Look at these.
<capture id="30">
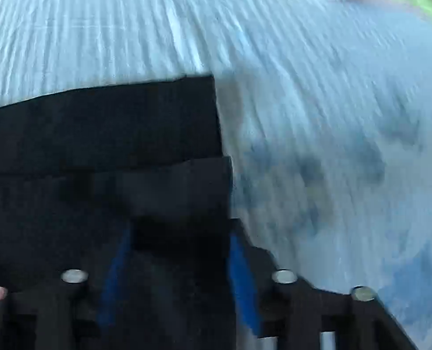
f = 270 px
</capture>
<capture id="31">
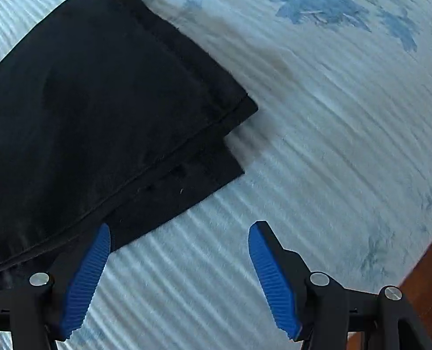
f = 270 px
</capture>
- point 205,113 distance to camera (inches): 5.9
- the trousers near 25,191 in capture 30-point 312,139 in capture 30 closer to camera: trousers near 25,191 in capture 30
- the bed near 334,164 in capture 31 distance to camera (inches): 5.8
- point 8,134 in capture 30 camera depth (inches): 5.2
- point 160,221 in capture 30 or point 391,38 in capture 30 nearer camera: point 160,221 in capture 30
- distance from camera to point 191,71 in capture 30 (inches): 6.2
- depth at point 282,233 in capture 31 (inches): 5.6
